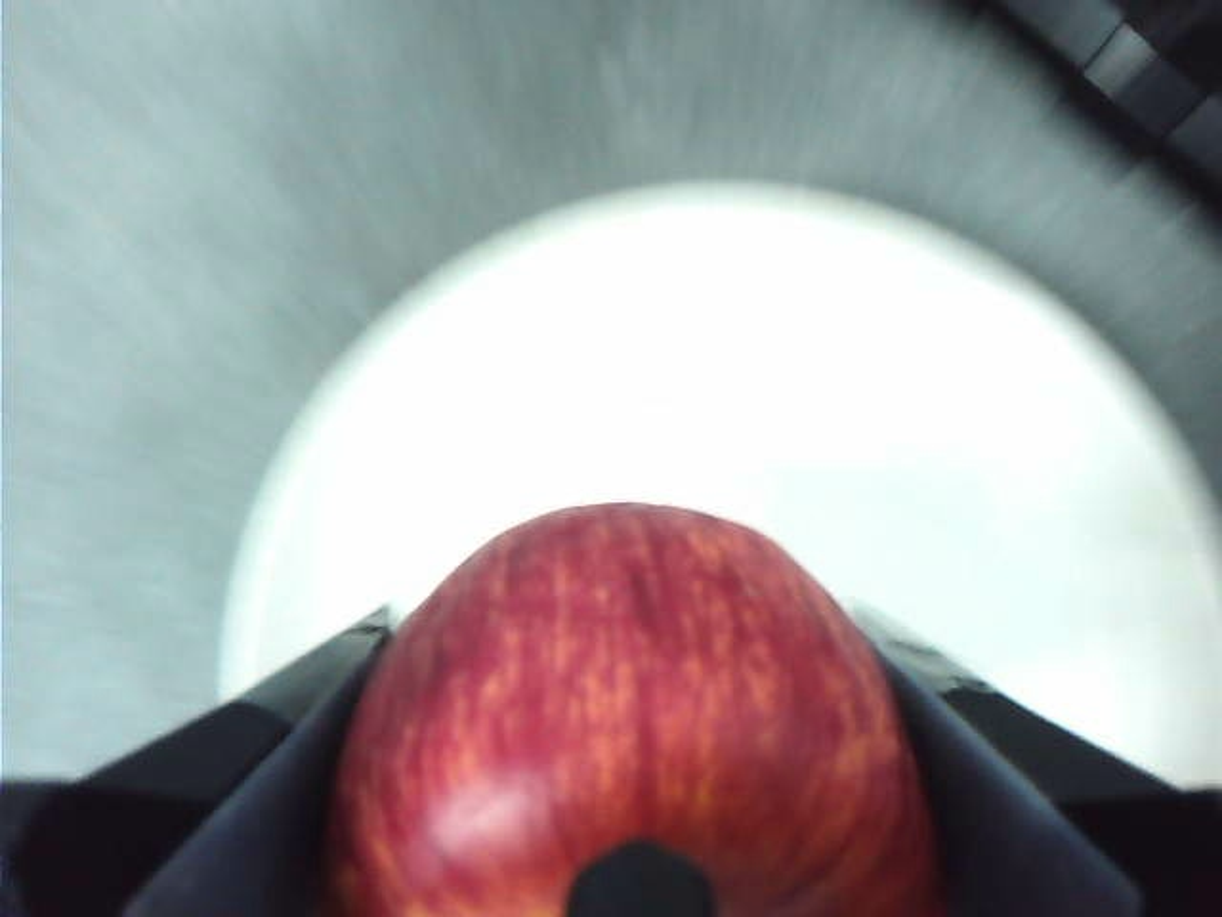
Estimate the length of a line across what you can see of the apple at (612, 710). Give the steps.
Real size: about 5.8 cm
Opposite edges: (356, 710), (896, 710)
Size in the image = 896 - 356 = 540 px
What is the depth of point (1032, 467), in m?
0.185
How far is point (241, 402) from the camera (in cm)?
22.2
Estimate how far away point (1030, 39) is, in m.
0.198
